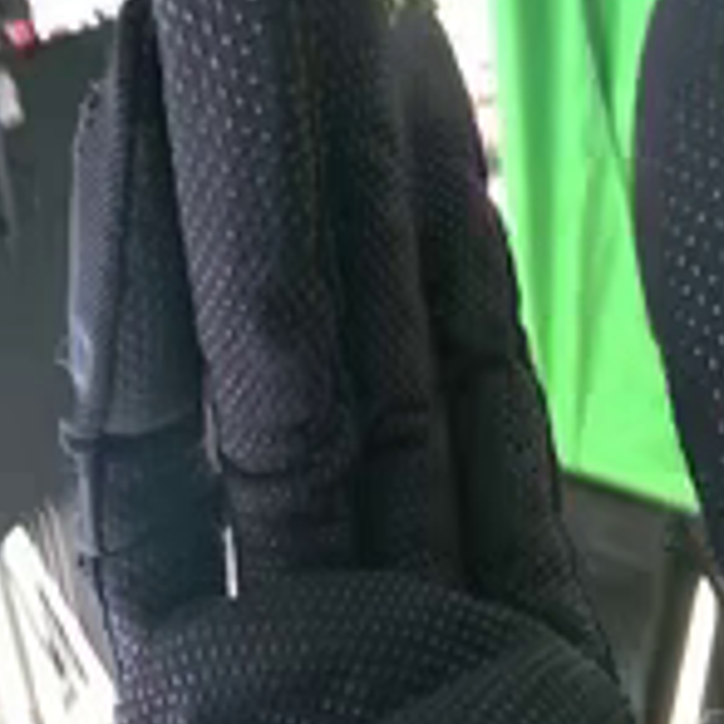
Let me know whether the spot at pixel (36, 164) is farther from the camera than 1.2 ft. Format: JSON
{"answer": true}

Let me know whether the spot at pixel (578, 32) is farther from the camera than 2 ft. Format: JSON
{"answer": true}

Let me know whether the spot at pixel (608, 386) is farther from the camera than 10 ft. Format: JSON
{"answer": false}

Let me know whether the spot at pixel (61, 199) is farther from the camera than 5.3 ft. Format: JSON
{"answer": false}

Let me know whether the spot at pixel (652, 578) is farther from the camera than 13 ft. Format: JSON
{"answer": false}

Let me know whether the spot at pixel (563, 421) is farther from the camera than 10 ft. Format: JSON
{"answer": false}

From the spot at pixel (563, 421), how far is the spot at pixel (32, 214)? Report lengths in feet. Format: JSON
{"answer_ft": 4.4}

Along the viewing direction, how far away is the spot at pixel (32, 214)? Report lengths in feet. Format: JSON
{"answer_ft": 2.4}

